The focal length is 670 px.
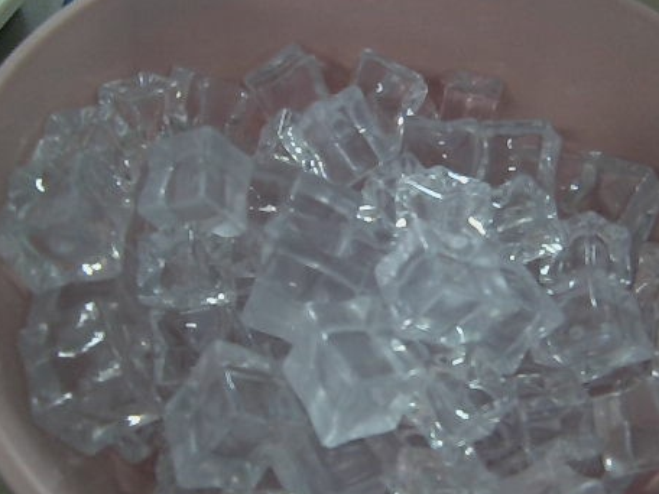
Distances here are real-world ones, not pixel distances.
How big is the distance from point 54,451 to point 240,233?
0.071 m

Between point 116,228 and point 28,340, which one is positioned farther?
point 116,228

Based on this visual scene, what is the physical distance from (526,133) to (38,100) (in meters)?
0.137

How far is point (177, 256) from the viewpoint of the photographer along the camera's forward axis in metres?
0.171

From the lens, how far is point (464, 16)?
0.707ft

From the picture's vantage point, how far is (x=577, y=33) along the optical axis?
8.19 inches

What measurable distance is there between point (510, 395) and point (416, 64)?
117 mm

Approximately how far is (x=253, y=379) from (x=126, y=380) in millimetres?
27

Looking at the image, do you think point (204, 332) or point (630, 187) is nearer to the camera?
point (204, 332)

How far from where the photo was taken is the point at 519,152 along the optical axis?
20.5 cm

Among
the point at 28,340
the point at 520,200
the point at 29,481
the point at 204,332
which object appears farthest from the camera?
the point at 520,200

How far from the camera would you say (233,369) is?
0.151 meters

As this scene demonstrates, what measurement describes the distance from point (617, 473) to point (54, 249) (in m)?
0.138

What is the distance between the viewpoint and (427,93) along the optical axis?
221 millimetres

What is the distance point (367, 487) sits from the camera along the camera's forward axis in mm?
143

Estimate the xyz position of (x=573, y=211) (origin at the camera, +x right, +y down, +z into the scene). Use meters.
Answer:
(0.074, -0.011, 0.201)

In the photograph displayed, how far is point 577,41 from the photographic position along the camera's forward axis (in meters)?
0.209

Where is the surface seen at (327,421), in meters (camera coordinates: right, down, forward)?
(0.000, 0.039, 0.149)

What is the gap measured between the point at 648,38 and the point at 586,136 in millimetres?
35

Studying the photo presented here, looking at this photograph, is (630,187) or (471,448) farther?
(630,187)

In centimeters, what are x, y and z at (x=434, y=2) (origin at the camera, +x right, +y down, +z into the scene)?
(3.3, -7.8, 21.4)

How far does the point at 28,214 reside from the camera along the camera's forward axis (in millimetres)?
152

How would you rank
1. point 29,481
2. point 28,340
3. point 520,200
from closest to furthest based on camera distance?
point 29,481 → point 28,340 → point 520,200
